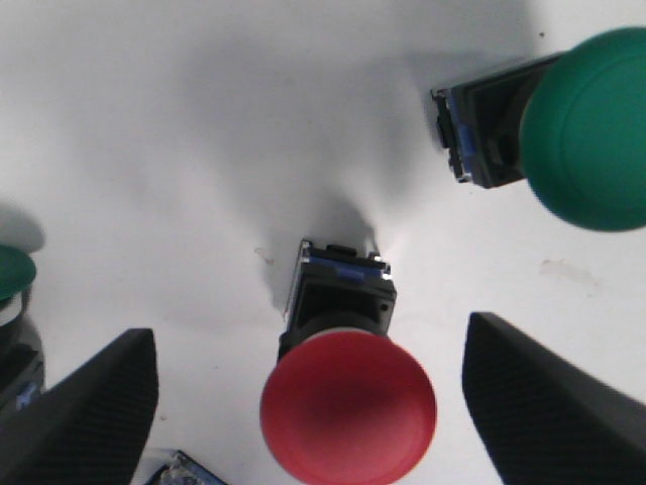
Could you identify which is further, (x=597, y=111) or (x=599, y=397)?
(x=597, y=111)

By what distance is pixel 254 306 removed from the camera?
0.626ft

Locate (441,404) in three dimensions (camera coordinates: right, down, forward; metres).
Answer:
(0.048, 0.076, 0.204)

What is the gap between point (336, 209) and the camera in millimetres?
182

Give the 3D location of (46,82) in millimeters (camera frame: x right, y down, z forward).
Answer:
(-94, -47, 170)

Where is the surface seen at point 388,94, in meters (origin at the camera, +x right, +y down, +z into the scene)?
(0.022, -0.043, 0.171)

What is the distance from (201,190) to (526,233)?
0.121 m

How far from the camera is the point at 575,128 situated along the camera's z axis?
0.100 m

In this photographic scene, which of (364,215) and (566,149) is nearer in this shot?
(566,149)

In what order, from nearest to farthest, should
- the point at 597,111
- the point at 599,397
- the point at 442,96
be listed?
1. the point at 599,397
2. the point at 597,111
3. the point at 442,96

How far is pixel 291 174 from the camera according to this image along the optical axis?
0.178 m

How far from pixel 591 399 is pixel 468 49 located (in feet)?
0.411

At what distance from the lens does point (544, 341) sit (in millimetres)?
195

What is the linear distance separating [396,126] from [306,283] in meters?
0.066

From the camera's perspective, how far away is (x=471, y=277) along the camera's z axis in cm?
18.9

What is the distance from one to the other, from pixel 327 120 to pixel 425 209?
0.048m

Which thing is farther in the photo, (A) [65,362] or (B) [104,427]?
(A) [65,362]

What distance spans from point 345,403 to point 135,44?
133mm

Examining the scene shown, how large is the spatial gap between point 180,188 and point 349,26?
81 millimetres

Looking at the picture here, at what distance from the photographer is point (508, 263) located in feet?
0.615

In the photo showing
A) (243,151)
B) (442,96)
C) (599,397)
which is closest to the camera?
(599,397)

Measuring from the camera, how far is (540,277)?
0.189 m

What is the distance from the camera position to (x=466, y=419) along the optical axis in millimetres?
206
